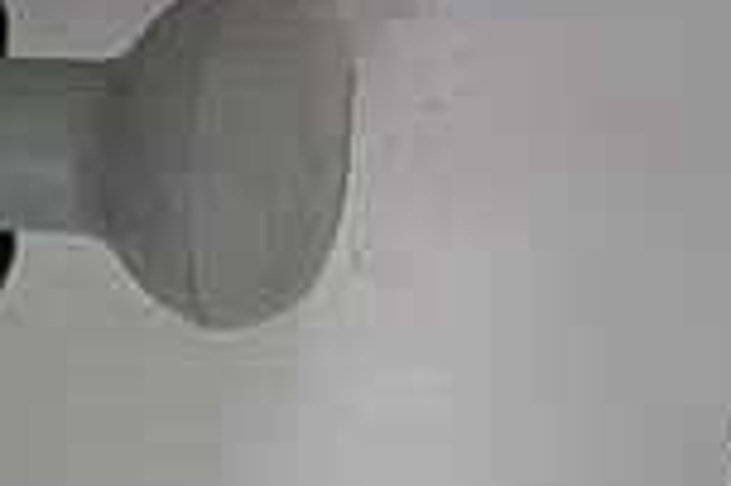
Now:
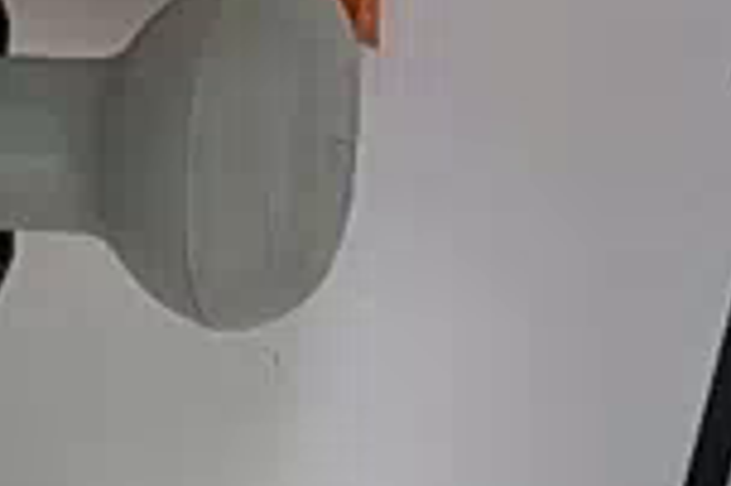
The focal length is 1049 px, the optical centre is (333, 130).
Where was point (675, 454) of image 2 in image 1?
out of view
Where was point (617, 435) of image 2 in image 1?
[699, 353]
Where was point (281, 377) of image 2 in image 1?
[358, 271]
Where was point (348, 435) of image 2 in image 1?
[424, 336]
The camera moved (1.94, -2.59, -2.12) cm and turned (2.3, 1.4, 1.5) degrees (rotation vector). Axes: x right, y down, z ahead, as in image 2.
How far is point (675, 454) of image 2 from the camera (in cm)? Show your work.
Same point in image 1: out of view, so can't triangulate
Depth by eye ≈ 45.9 cm
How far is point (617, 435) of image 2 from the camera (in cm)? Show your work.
Same point in image 1: (699, 353)
Lens distortion: small
Without the rotation = (699, 353) rotated by (-2.3, -1.4, -1.5) degrees = (680, 386)
Parallax in x = 680 − 617 = 63 px
Pixels from centre = 680 − 333 = 347 px
Depth = (focal length × move right − pixels from centre × move ahead) ÷ parallax = (1049 × 1.94 − 347 × (-2.12)) ÷ 63 = (2035.06 − (-735.64)) ÷ 63 = 2770.7 ÷ 63 = 44.0 cm
